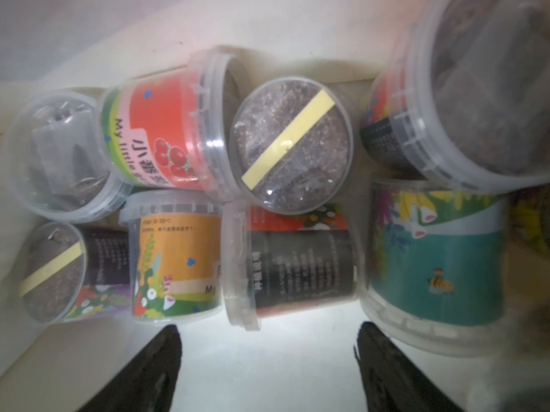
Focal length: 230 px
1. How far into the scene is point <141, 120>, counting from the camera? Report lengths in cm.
11.1
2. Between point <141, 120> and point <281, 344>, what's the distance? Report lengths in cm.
16.2
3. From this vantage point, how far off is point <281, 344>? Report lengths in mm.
170
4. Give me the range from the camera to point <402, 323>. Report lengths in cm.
10.5
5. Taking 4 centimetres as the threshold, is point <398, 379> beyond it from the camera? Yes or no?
Yes.
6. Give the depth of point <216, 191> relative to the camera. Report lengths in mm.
120
